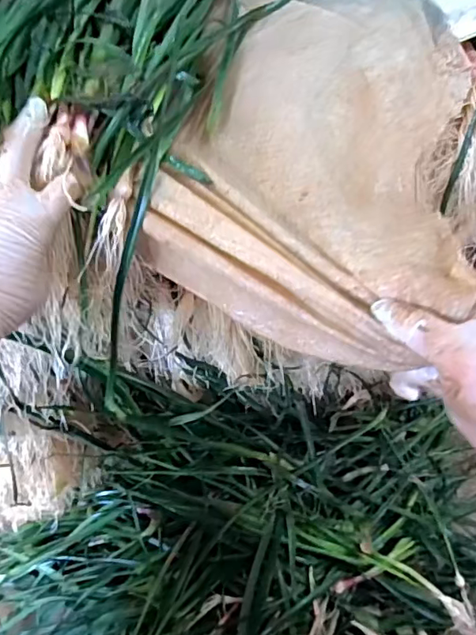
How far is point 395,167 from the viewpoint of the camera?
1.426 feet

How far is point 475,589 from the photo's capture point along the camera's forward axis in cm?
73.9

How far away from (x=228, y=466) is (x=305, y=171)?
0.397 metres

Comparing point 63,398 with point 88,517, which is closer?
point 63,398

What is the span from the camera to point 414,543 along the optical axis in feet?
2.173

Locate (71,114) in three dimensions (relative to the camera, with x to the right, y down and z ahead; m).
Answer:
(-0.125, -0.152, 0.395)

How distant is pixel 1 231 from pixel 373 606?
0.578 meters

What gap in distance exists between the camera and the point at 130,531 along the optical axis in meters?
0.638

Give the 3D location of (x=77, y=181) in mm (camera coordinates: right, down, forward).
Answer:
(-114, -96, 371)

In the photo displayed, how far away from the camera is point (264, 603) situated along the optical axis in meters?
0.572

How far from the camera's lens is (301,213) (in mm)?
380

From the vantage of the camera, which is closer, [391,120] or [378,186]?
[378,186]

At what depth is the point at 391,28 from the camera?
50.0 cm

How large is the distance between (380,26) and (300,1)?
0.079 m

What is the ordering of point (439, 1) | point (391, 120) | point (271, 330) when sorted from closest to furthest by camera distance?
1. point (271, 330)
2. point (391, 120)
3. point (439, 1)

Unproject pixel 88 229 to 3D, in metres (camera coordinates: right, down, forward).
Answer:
(-0.119, -0.069, 0.415)

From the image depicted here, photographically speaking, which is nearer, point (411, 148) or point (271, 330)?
point (271, 330)

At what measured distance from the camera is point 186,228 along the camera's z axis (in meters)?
0.379

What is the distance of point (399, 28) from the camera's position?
499 mm

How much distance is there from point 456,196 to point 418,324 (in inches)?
9.64

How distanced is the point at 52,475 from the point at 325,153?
435 mm

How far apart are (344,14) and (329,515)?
0.538m

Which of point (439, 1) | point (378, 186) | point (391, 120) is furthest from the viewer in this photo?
point (439, 1)
